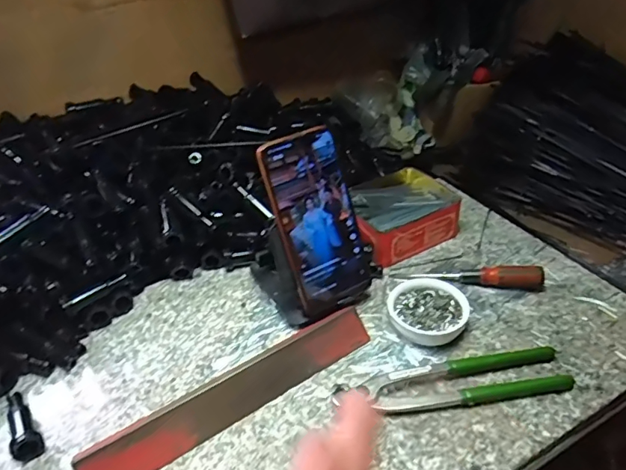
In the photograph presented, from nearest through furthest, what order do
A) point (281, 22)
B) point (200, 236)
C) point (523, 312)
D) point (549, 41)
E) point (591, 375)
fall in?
1. point (591, 375)
2. point (523, 312)
3. point (200, 236)
4. point (281, 22)
5. point (549, 41)

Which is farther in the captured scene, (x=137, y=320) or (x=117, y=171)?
(x=117, y=171)

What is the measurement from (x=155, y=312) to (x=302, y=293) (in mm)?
164

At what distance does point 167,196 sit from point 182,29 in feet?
0.864

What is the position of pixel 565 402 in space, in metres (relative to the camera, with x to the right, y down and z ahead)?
(0.208, 0.138, 0.414)

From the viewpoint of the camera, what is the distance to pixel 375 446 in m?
0.387

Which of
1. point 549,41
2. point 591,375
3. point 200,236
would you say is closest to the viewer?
point 591,375

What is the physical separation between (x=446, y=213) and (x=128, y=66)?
0.460 meters

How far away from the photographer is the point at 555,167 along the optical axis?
66.7 centimetres

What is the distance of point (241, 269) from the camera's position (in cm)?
57.1

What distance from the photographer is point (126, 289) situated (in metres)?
0.525

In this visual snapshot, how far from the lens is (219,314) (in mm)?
517

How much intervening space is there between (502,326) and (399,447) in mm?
168

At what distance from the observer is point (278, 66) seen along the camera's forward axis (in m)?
0.905

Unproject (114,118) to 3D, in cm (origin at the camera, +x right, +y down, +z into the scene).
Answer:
(-25.3, -14.8, 63.9)

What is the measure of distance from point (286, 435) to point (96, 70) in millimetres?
530

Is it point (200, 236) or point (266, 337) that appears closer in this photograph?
point (266, 337)

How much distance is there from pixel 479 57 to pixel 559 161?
8.17 inches

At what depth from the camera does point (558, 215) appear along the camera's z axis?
65.6cm

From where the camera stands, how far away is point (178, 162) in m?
0.604

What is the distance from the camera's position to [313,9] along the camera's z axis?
2.153 feet

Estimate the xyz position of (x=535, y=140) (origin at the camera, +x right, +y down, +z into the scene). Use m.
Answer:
(0.298, -0.127, 0.674)

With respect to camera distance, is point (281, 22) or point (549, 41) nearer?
point (281, 22)
